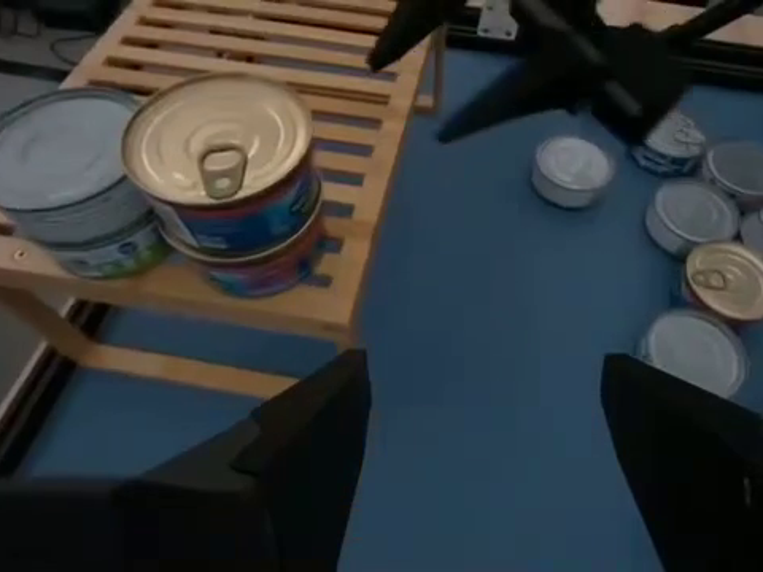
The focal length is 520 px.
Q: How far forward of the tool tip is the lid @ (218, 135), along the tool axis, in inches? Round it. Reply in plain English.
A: The along-axis distance from the fingertips to the lid @ (218, 135) works out to 6 inches.
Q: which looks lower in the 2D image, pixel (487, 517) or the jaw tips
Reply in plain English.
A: In the 2D image, pixel (487, 517) appears lower than the jaw tips.
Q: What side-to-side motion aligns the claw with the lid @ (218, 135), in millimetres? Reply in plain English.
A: The left/right gap between the gripper fingers and the lid @ (218, 135) measures 113 millimetres to the left.
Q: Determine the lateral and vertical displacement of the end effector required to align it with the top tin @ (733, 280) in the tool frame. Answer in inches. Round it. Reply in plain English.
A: Aligning the claw with the top tin @ (733, 280) in the tool frame takes 10 inches to the right and 4 inches down.
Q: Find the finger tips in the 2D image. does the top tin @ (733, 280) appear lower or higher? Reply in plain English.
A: In the 2D image, the top tin @ (733, 280) appears higher than the finger tips.
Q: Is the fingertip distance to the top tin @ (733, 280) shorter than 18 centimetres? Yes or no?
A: no
